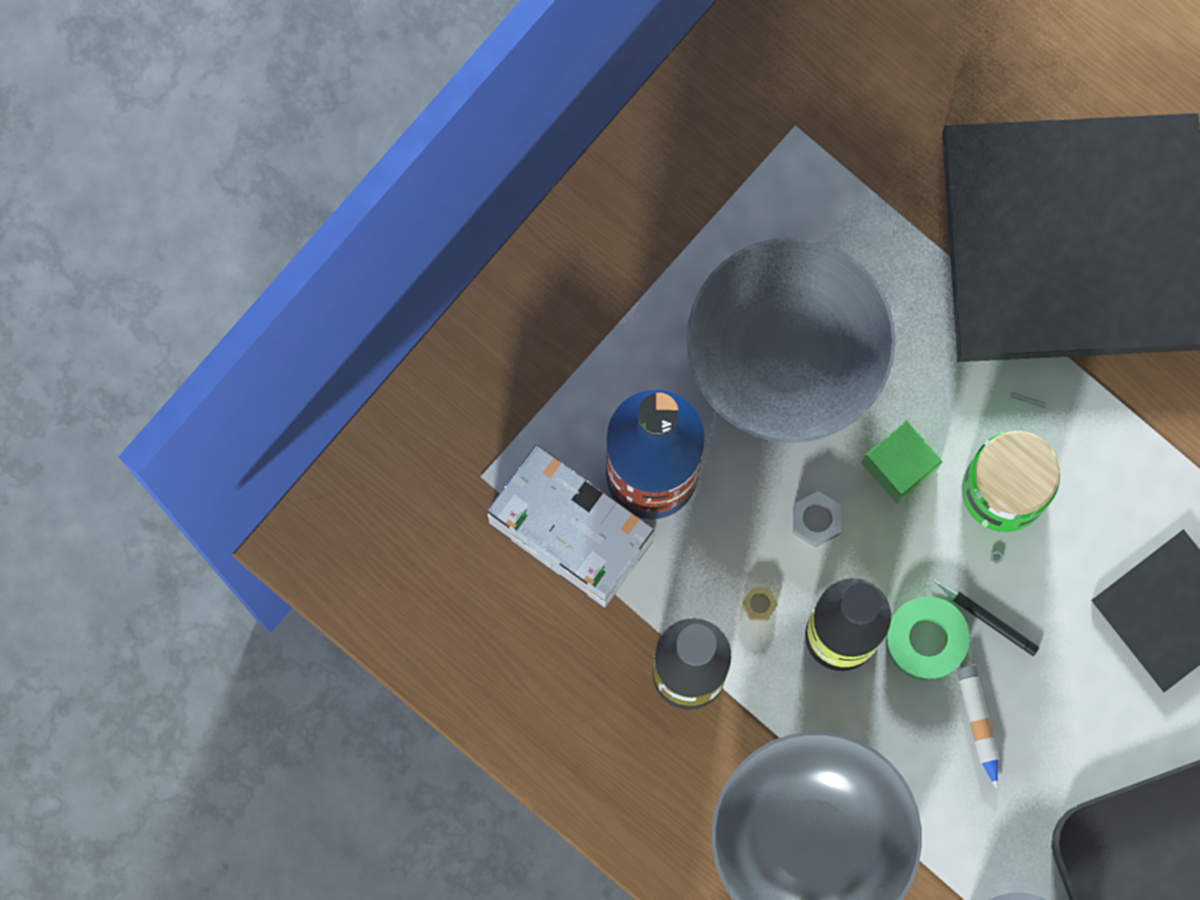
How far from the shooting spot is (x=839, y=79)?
300.9cm

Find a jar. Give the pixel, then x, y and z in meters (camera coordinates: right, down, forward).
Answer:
[1011, 481], at (0.329, 0.025, 2.849)

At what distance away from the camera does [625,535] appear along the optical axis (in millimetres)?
2864

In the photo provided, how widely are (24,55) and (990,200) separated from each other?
1287 millimetres

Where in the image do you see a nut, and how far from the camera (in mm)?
(818, 502), 2930 mm

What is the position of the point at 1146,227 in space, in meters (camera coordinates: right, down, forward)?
(0.453, -0.184, 2.959)

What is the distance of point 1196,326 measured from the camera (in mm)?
2946

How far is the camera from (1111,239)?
2958mm

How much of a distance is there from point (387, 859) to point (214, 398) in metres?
1.105

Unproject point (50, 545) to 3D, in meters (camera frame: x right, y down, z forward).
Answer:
(-0.575, 0.100, 3.733)

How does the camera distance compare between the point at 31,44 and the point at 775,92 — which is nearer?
the point at 775,92

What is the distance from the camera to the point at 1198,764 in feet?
9.531

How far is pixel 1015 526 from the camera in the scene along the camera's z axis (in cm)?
290.8

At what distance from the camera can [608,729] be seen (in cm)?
292.2

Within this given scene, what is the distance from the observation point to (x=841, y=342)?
9.729 ft

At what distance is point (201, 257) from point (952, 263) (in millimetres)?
1085

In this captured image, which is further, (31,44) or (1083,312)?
(31,44)

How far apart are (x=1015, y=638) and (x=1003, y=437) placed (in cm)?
17.9
